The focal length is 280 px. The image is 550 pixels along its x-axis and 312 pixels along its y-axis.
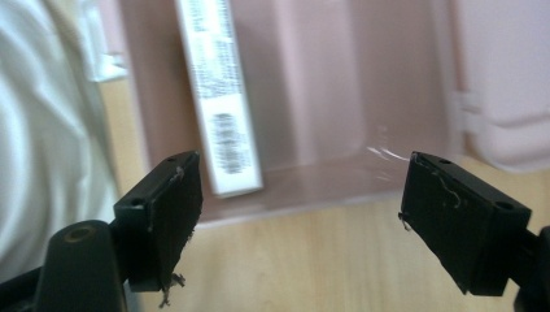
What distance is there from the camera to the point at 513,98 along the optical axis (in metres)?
0.185

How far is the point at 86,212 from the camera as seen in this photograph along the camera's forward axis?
0.307 m

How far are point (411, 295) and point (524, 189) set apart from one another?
0.488ft

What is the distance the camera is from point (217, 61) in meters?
0.168

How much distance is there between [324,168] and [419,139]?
0.299 feet

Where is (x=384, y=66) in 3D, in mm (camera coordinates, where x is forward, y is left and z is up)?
(256, -100, 81)

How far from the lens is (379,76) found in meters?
0.258

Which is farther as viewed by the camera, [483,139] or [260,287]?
[260,287]

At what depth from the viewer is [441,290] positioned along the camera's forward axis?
27.9cm

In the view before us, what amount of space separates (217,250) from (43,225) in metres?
0.185

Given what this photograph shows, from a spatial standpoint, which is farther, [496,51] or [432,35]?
[432,35]

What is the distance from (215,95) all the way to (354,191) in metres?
0.166

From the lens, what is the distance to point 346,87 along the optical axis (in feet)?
0.852

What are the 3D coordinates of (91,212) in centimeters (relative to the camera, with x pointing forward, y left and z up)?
(30.9, 20.2, -6.3)

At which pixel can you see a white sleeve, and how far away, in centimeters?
(44, 130), 27.5 centimeters

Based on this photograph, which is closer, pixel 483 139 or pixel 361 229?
pixel 483 139

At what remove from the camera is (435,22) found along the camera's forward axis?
23.7cm

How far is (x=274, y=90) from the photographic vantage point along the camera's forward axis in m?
0.260
